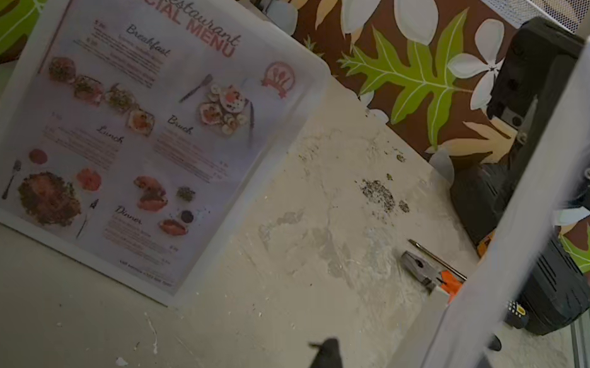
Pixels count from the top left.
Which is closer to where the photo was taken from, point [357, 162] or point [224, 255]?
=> Point [224, 255], by the look of it.
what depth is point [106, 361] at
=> Looks like 34.8cm.
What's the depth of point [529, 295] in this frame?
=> Approximately 54.8cm.
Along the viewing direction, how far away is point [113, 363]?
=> 34.8cm or so.
